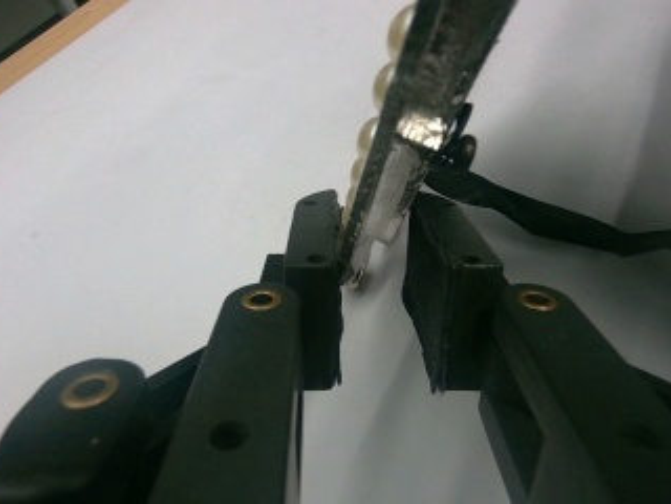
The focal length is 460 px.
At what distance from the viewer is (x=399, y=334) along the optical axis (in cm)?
13.8

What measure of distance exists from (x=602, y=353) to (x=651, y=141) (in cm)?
13.9

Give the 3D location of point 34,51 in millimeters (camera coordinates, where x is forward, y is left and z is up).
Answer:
(362, 237, 158)

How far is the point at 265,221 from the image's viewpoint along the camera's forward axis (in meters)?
0.18

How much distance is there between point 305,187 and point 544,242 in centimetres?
9.1

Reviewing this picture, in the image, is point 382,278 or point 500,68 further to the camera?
point 500,68

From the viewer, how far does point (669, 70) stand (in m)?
0.18

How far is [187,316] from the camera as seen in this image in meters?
0.16

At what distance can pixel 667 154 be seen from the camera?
157 mm

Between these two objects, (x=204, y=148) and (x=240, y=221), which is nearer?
(x=240, y=221)

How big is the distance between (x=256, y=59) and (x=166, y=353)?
173mm

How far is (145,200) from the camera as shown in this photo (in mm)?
198

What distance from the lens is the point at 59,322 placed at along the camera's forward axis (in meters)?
0.17

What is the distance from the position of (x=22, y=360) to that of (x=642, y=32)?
28.6cm

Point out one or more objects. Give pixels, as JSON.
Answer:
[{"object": "cord", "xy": [575, 223]}]

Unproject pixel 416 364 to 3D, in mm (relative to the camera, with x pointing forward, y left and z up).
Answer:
(131, -23, -32)

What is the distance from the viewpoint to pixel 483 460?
113mm

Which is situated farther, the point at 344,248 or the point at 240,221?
the point at 240,221
